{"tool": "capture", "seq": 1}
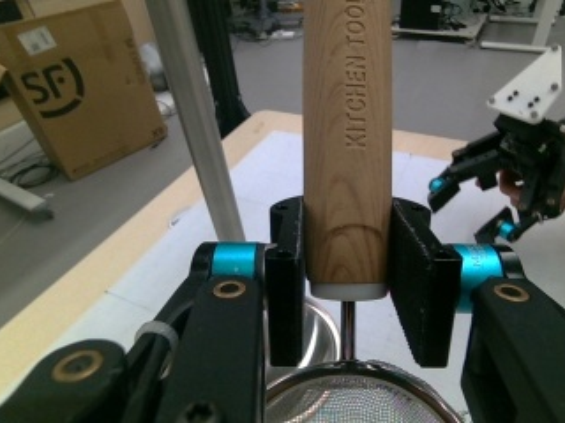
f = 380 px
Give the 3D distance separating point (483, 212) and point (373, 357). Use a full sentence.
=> The segment joining point (483, 212) and point (373, 357) has a length of 26 cm.
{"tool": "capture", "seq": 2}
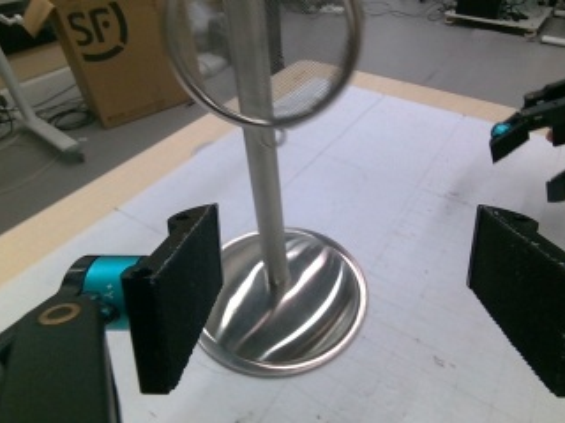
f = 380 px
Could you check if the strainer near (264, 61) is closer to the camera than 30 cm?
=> yes
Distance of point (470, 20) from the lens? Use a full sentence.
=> Point (470, 20) sits 267 cm from the camera.
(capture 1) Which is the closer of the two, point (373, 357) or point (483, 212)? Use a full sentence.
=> Comparing point (373, 357) with point (483, 212), the nearer to the camera is point (373, 357).
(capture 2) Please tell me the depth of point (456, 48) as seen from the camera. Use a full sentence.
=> Looking through the camera, point (456, 48) is about 245 cm away.
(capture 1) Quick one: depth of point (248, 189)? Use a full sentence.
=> The distance between the lens and point (248, 189) is 57 cm.
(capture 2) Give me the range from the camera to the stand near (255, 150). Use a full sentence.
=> The stand near (255, 150) sits 22 cm from the camera.
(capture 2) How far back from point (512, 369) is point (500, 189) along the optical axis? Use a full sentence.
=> Depth-wise, point (500, 189) exceeds point (512, 369) by 15 cm.
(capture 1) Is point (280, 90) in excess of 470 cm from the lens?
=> no
